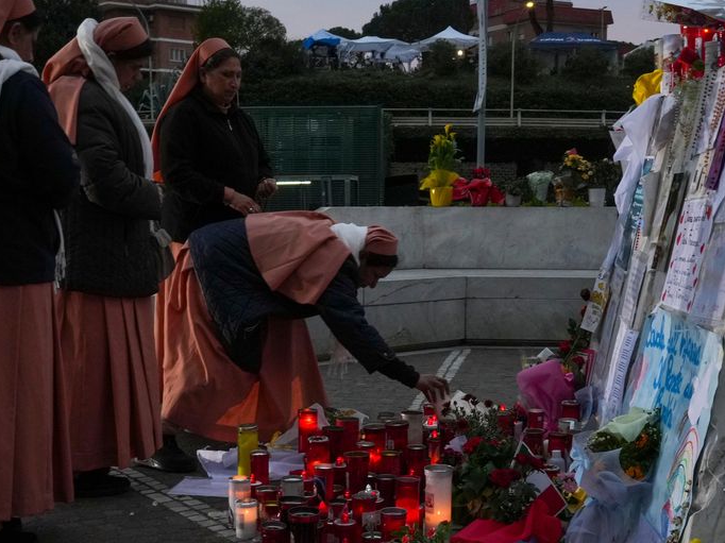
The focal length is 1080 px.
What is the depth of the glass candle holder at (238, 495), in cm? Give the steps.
Opposite edges: (233, 476), (233, 520)
True size: about 16.2 cm
Apparent size = 520 - 476 = 44 px
Distance from the camera = focal length * true size / apparent size = 1080 * 16.2 / 44 = 397.6 cm
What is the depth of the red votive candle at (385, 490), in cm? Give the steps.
Opposite edges: (385, 474), (385, 506)
True size: about 11.4 cm
Apparent size = 506 - 474 = 32 px
Distance from the camera = focal length * true size / apparent size = 1080 * 11.4 / 32 = 384.8 cm
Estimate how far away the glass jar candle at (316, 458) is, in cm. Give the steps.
Opposite edges: (312, 436), (312, 476)
True size: about 15.4 cm
Apparent size = 476 - 436 = 40 px
Distance from the camera = focal length * true size / apparent size = 1080 * 15.4 / 40 = 415.8 cm
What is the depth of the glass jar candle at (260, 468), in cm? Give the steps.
Opposite edges: (262, 447), (261, 484)
True size: about 13.6 cm
Apparent size = sqrt((262 - 261)^2 + (484 - 447)^2) = 37 px
Distance from the camera = focal length * true size / apparent size = 1080 * 13.6 / 37 = 397.0 cm
